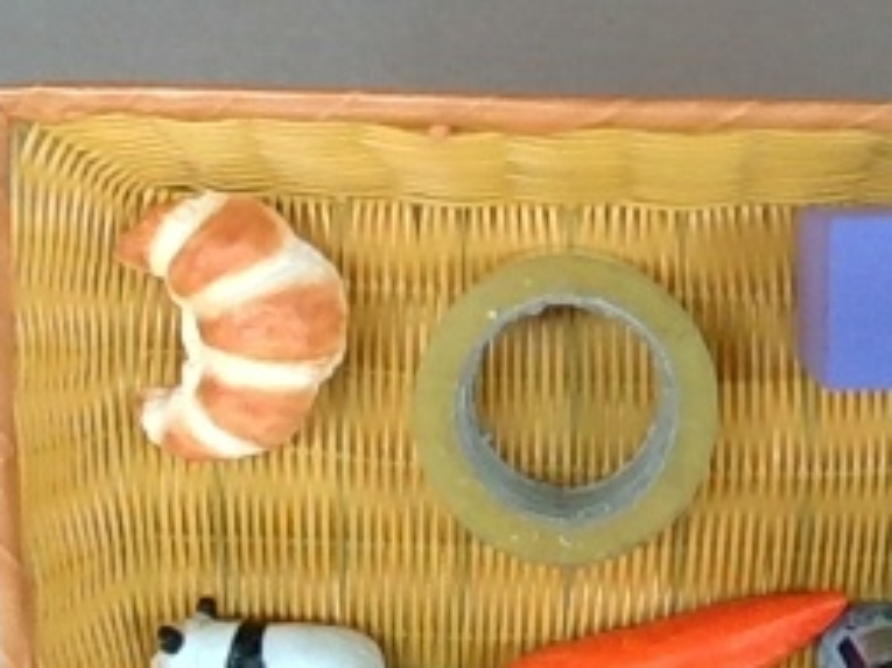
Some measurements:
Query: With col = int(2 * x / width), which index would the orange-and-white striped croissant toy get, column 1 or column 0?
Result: column 0
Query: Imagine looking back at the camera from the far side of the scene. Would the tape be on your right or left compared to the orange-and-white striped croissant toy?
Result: left
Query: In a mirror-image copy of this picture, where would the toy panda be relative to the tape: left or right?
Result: right
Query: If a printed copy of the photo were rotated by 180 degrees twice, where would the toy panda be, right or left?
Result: left
